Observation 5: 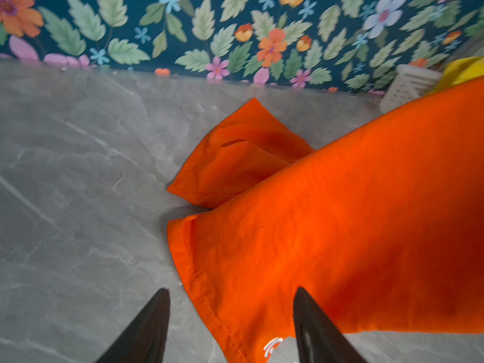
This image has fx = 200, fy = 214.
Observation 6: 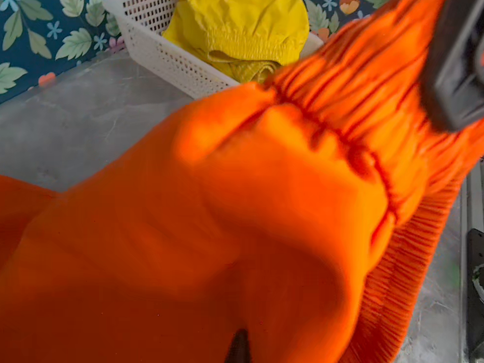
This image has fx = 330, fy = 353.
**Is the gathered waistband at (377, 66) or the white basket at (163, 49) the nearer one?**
gathered waistband

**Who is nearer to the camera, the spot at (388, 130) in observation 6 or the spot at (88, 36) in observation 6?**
spot at (388, 130) in observation 6

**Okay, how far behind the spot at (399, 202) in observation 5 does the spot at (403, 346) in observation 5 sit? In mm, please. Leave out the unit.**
147

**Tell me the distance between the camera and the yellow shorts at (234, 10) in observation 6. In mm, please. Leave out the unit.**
596

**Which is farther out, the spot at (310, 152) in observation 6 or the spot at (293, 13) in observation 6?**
spot at (293, 13) in observation 6

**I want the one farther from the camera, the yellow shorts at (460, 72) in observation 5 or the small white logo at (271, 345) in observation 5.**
yellow shorts

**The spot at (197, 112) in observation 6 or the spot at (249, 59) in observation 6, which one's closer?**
spot at (197, 112) in observation 6

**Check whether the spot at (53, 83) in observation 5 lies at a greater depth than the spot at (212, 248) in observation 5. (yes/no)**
Yes.

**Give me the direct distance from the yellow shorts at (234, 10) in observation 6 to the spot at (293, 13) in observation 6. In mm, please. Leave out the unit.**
109

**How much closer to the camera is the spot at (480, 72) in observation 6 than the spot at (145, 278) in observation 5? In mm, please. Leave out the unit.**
205

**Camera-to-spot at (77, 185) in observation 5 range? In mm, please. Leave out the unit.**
299

